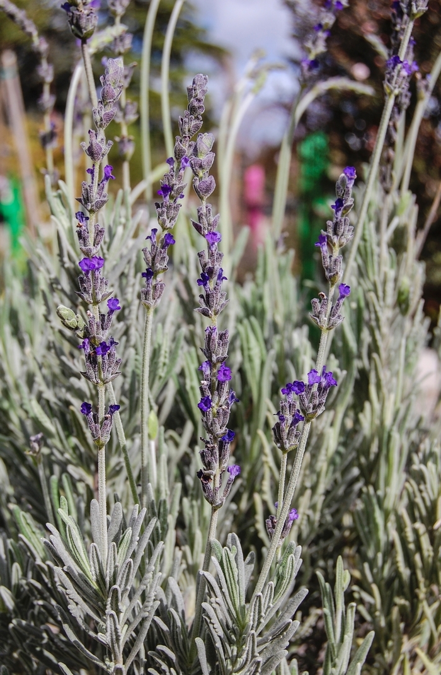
> Could you tell me how far apart the tall flower stalk at (213, 361) and the green stem at (295, 465) really are? (in centimeters) No need to be exact. Format: JSON
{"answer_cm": 5}
> Please report the distance between the lens and the green stem at (295, 465). (in centimeters) No need to be exact. Format: JSON
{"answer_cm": 34}
